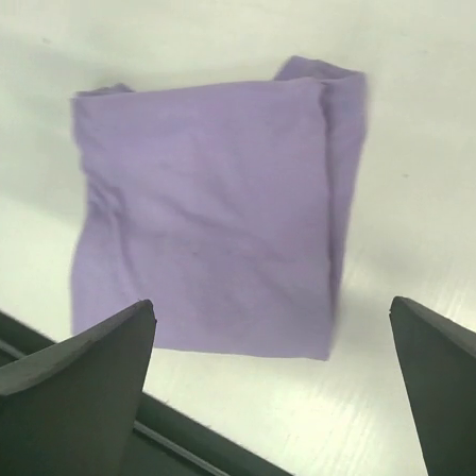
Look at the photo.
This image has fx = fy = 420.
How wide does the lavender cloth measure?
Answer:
23.3 cm
